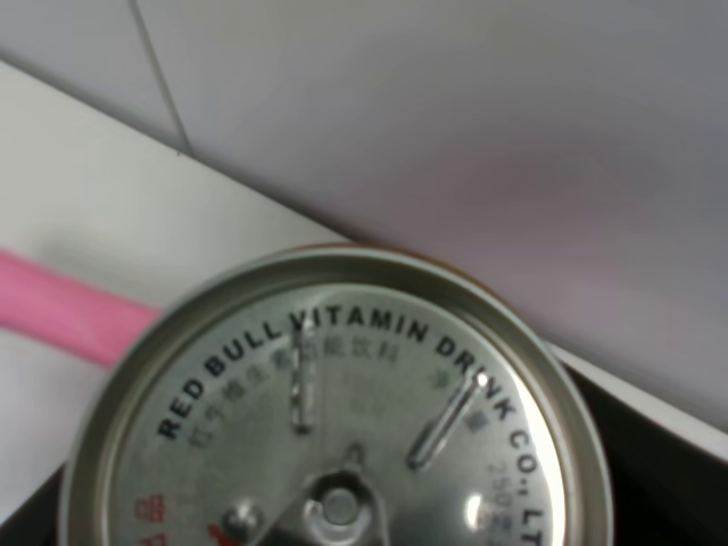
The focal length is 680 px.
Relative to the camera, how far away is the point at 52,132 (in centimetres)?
27.6

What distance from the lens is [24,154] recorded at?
0.886ft

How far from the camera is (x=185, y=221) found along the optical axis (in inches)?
10.00

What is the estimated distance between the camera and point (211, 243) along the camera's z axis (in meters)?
0.25

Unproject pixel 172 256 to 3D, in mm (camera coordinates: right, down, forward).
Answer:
(-68, -8, 246)

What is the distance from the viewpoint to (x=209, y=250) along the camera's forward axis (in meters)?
0.25

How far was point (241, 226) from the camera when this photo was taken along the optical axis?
0.824 ft

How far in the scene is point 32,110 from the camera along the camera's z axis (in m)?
0.28

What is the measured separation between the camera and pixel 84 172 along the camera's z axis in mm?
266

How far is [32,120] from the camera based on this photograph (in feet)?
0.92
